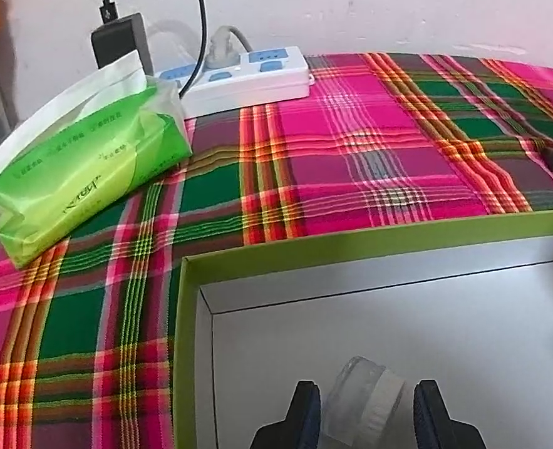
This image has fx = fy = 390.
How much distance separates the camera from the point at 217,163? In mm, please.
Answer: 243mm
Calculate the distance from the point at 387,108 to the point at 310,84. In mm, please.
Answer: 78mm
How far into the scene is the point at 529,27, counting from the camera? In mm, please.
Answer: 370mm
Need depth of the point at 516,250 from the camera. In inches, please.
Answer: 5.6in
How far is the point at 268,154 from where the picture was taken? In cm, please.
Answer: 24.2cm
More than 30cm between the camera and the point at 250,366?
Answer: No
